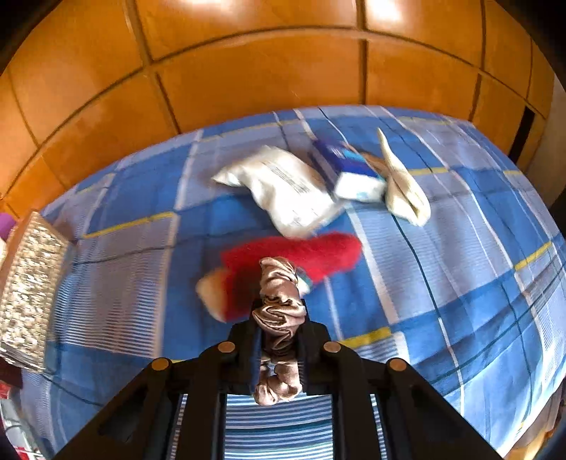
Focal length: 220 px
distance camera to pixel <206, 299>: 13.7 cm
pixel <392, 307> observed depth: 13.4 cm
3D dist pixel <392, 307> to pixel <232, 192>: 18.4 cm
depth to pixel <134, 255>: 19.0 cm
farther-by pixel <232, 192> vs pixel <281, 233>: 4.9 cm
